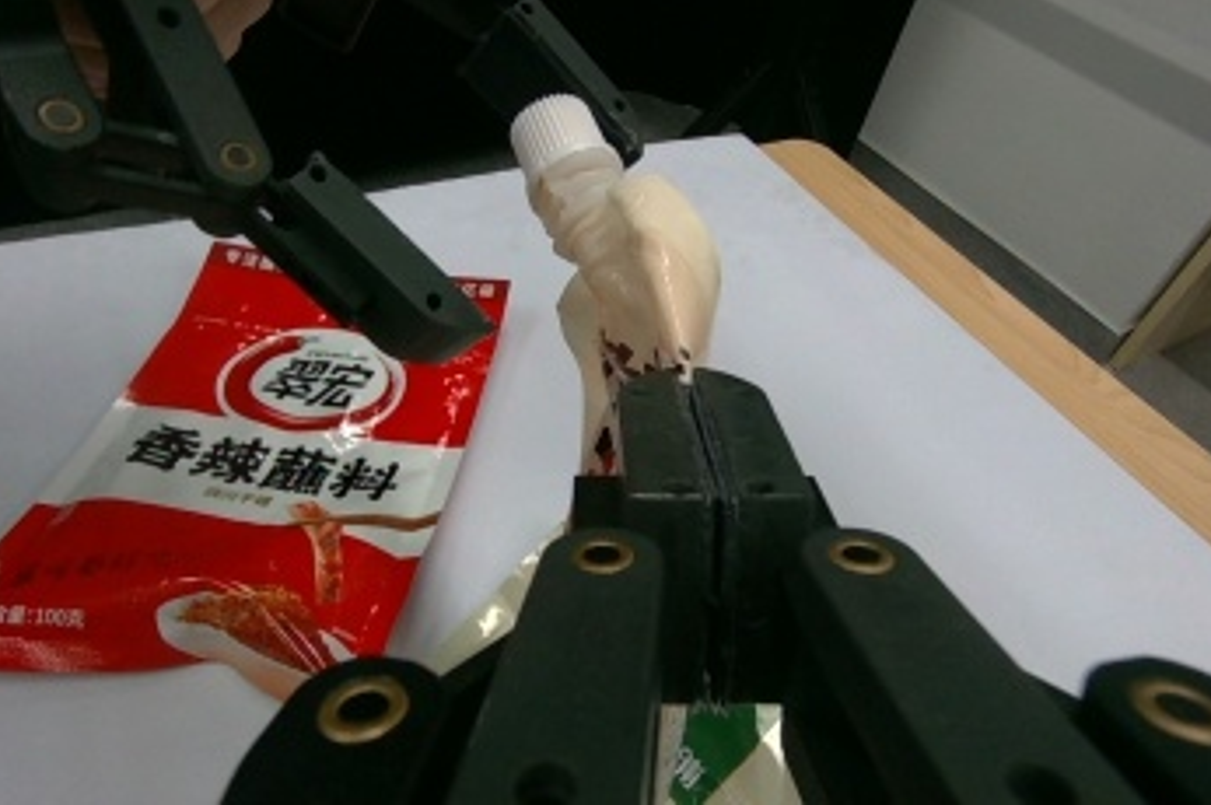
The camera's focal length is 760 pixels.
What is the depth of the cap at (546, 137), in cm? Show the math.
Actual size ~ 1.6 cm
Edges: (512, 145), (601, 127)
Apparent size = sqrt((601 - 512)**2 + (145 - 127)**2) = 91 px
Depth = focal length * actual size / apparent size = 760 * 1.6 / 91 = 13.4 cm
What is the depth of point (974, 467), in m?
0.372
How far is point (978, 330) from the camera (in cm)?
47.7
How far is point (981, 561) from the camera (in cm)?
33.4
